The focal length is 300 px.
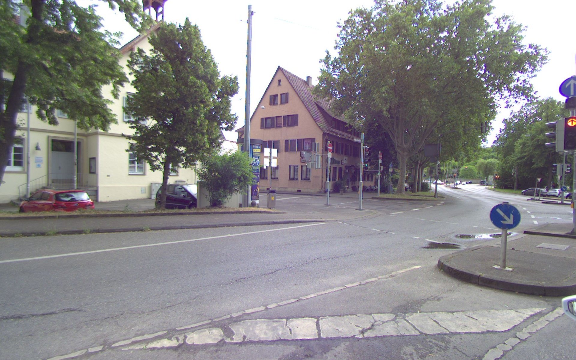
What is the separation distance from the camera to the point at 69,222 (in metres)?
8.03

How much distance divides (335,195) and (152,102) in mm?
19556

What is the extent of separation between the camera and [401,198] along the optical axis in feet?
82.4

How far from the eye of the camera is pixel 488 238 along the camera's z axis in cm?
816

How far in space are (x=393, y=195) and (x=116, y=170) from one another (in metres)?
22.2

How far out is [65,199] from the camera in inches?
480

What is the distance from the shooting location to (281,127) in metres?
35.1

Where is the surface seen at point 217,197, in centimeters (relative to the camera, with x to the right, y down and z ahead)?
(-286, 57, 1162)

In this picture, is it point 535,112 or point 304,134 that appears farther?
point 535,112

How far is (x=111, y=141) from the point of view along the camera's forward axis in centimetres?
2092

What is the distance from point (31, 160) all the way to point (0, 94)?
11.2m

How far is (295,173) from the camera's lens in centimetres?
3447

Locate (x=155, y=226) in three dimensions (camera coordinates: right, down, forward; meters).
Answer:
(-3.76, 1.19, 8.27)

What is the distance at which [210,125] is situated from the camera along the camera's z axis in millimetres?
10812

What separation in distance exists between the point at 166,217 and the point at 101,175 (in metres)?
14.7

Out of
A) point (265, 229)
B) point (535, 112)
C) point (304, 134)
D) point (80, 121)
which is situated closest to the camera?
point (265, 229)

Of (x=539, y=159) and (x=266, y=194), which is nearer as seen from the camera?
(x=266, y=194)

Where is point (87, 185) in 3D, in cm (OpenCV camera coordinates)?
(-1369, 20, 1992)

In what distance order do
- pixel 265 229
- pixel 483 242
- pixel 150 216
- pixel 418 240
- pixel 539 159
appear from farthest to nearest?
1. pixel 539 159
2. pixel 150 216
3. pixel 265 229
4. pixel 418 240
5. pixel 483 242

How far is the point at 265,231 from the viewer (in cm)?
855

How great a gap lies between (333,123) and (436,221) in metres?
26.8

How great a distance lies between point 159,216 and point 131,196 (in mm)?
14675
